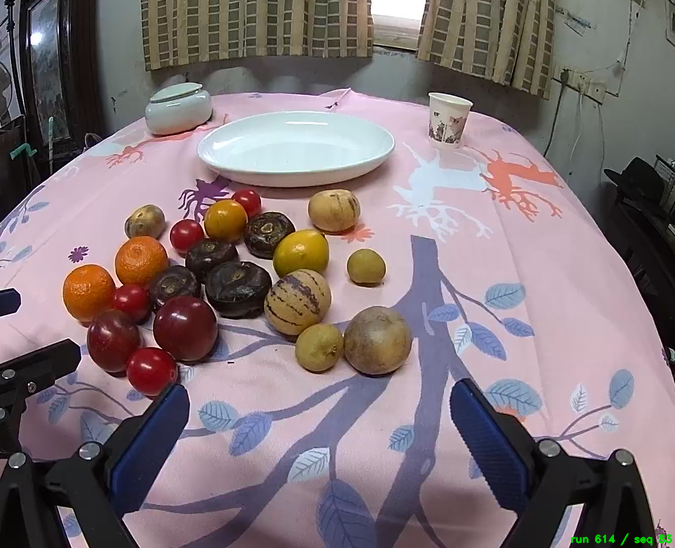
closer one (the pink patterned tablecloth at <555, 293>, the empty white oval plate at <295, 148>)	pink patterned tablecloth
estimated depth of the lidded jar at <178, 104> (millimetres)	462
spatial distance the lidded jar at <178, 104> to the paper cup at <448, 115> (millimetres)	466
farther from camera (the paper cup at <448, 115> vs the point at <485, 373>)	paper cup at <448, 115>
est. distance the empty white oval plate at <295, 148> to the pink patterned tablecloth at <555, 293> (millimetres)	362
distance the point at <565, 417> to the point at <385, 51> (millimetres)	1152
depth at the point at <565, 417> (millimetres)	149
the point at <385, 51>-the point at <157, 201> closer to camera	point at <157, 201>
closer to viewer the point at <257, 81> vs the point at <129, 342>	point at <129, 342>
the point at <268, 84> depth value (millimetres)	1036
